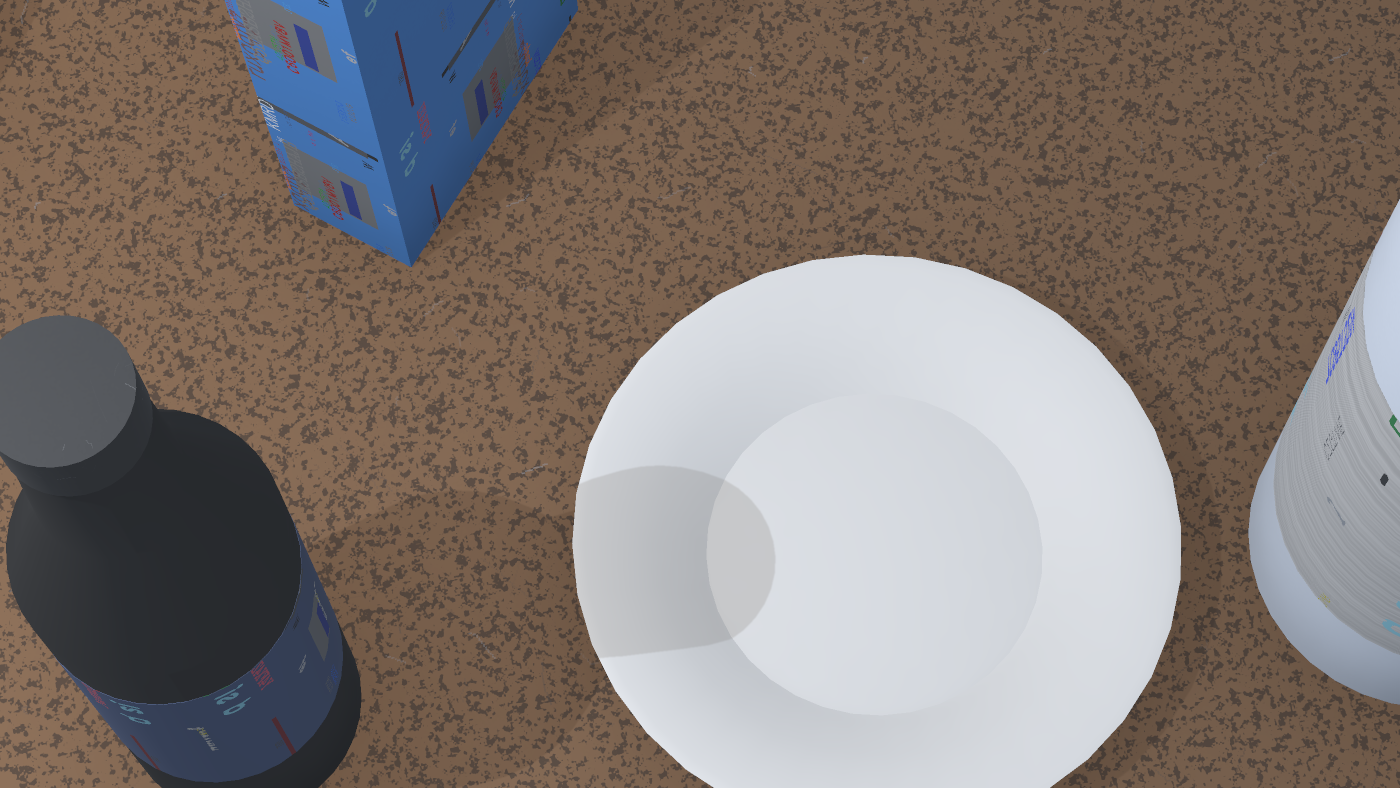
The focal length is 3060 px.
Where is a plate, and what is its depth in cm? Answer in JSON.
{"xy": [876, 534], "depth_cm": 79.1}
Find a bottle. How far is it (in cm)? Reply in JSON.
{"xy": [167, 572], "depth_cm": 61.8}
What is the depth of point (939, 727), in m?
0.770
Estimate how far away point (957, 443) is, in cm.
79.9
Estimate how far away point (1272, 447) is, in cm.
80.2
